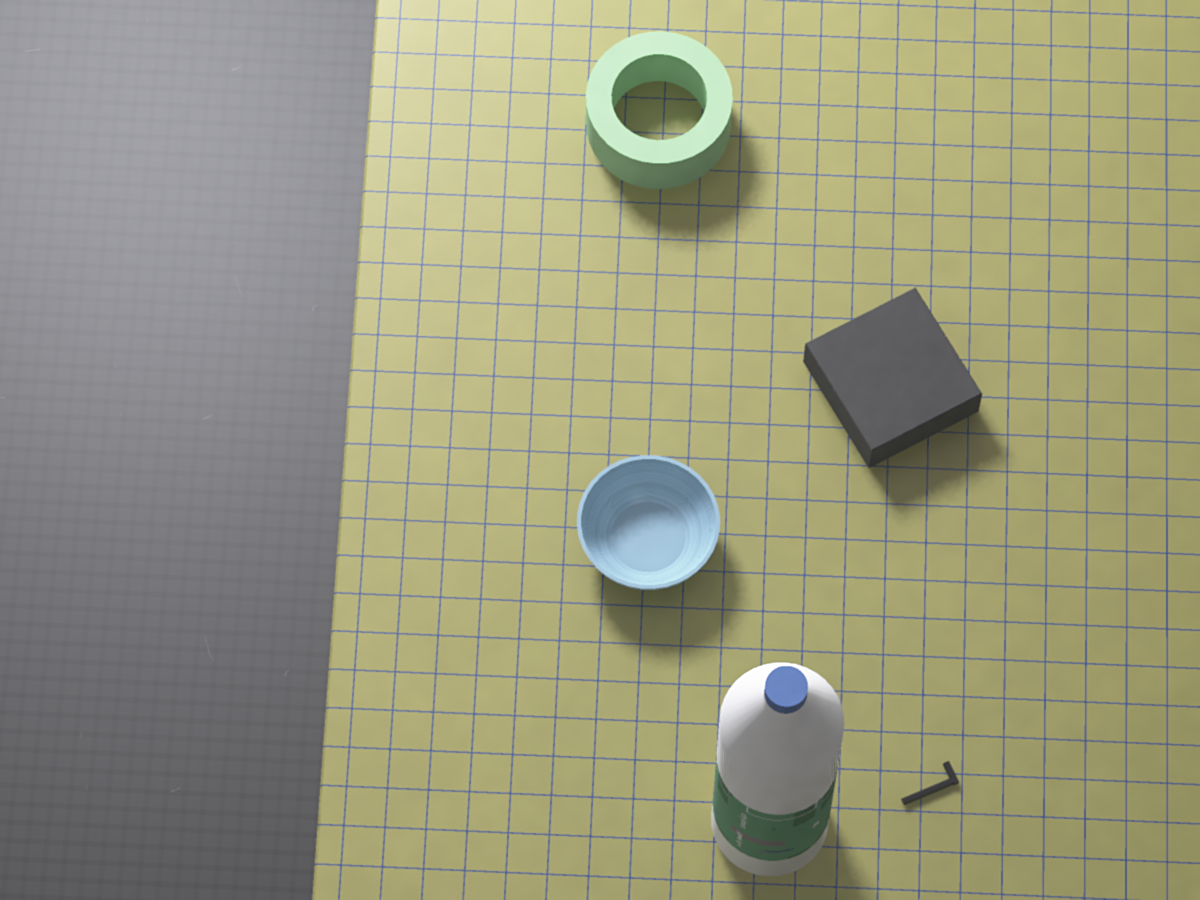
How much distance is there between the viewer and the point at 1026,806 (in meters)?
3.418

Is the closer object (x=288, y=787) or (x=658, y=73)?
(x=658, y=73)

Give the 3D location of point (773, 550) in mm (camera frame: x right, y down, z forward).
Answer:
(134, 77, 3494)

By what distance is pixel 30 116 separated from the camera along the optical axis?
4.332 m

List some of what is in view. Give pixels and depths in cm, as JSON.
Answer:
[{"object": "bowl", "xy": [648, 522], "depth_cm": 349.8}, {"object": "bottle", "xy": [776, 768], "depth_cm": 317.3}]

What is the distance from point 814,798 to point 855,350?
1.399 feet

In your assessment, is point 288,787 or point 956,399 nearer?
point 956,399

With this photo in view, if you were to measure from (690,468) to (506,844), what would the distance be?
1.059 feet

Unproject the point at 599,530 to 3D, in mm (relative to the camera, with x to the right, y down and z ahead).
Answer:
(0, 62, 3488)

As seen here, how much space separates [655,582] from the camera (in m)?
3.468

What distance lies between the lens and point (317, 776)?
4087mm

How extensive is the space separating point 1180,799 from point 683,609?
1.322 ft

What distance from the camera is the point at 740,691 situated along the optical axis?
3.186 metres

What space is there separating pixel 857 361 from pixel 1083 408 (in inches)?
7.21

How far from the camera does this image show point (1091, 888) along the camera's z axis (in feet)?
11.134

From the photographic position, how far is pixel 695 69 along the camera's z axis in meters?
3.595

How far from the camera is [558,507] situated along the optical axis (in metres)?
3.507

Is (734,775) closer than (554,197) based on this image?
Yes
